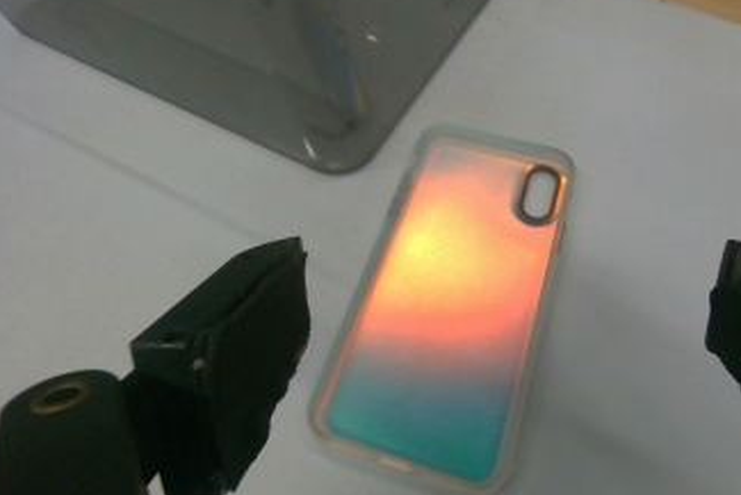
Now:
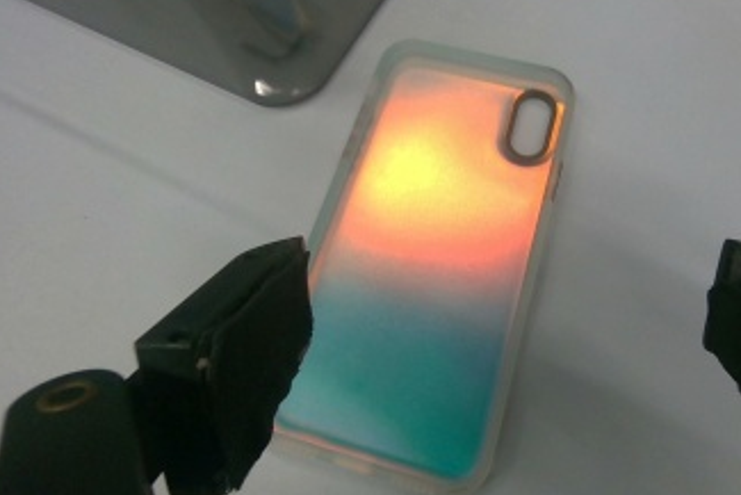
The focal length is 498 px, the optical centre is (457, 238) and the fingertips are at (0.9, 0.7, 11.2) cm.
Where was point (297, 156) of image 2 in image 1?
[349, 214]
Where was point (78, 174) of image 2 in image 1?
[169, 225]
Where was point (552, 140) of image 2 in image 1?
[557, 205]
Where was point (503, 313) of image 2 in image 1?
[517, 345]
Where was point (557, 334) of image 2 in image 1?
[563, 378]
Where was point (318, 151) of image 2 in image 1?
[366, 211]
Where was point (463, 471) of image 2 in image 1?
[485, 475]
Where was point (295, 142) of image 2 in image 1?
[347, 203]
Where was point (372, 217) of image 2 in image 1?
[409, 266]
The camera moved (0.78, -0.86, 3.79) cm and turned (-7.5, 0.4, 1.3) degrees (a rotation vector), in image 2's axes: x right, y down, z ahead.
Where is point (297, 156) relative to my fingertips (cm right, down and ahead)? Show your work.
Match in image 1: (349, 214)
Lens distortion: small
With the camera's turn undone = (349, 214) rotated by (7.5, -0.4, -1.3) degrees = (342, 150)
Shift in x = 342 - 297 = 45 px
Pixels from centre = 342 - 457 = -115 px
Depth = (focal length * move right - pixels from centre * move ahead) / shift = (498 * 0.78 - (-115) * 3.79) / 45 = (388.44 - (-435.85)) / 45 = 824.29 / 45 = 18.3 cm
Right of the camera = (x - centre x) * depth / focal length = (297 - 457) * 18.3 / 498 = -5.9 cm
Down from the camera = (y - centre y) * depth / focal length = (156 - 238) * 18.3 / 498 = -3.0 cm
Offset = (right, down, depth) - fingertips = (-5.9, -3.0, 18.3) - (0.9, 0.7, 11.2) = (-6.8, -3.7, 7.1) cm
Between the fingers? no
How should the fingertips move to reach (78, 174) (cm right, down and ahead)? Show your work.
Match in image 1: (169, 225)
Lens distortion: small
With the camera's turn undone = (169, 225) rotated by (7.5, -0.4, -1.3) degrees = (160, 166)
Shift in x = 160 - 78 = 82 px
Pixels from centre = 160 - 457 = -297 px
Depth = (focal length * move right - pixels from centre * move ahead) / shift = (498 * 0.78 - (-297) * 3.79) / 82 = (388.44 - (-1125.63)) / 82 = 1514.07 / 82 = 18.5 cm
Right of the camera = (x - centre x) * depth / focal length = (78 - 457) * 18.5 / 498 = -14.1 cm
Down from the camera = (y - centre y) * depth / focal length = (174 - 238) * 18.5 / 498 = -2.4 cm
Offset = (right, down, depth) - fingertips = (-14.1, -2.4, 18.5) - (0.9, 0.7, 11.2) = (-15.0, -3.1, 7.3) cm
Between the fingers? no
